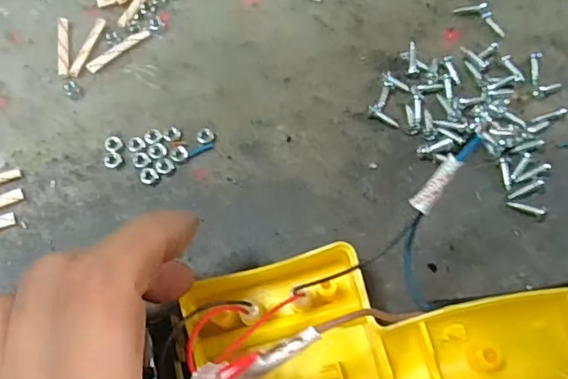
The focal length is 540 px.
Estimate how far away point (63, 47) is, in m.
0.236
